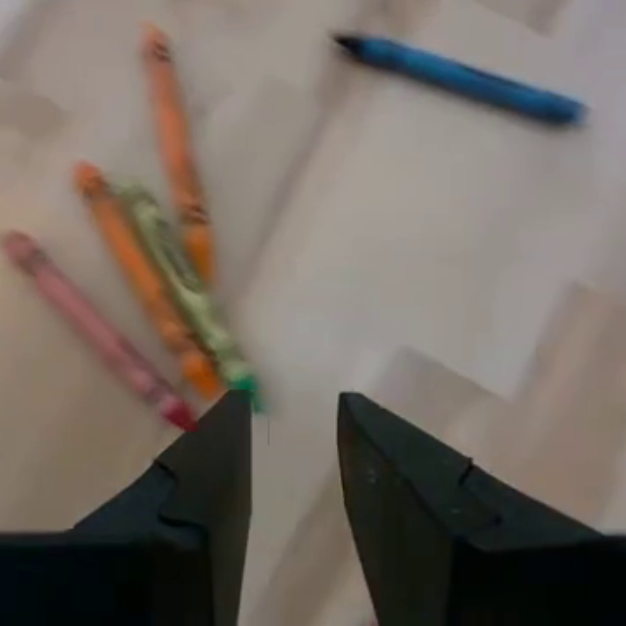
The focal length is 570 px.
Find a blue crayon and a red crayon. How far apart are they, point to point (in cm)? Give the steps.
Blue crayon: pixel (372, 51), depth: about 19.9 cm
Red crayon: pixel (126, 362), depth: about 18.6 cm
Difference across the image: about 13.8 cm
Depth difference = 19.9 - 18.6 = 1.3 cm
Straight-line distance = sqrt(difference across the image^2 + depth difference^2) = sqrt(13.8^2 + 1.3^2) = 13.9 cm
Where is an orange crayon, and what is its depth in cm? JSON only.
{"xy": [138, 266], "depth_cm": 18.7}
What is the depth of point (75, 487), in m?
0.183
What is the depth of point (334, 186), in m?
0.197
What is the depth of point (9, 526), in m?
0.181
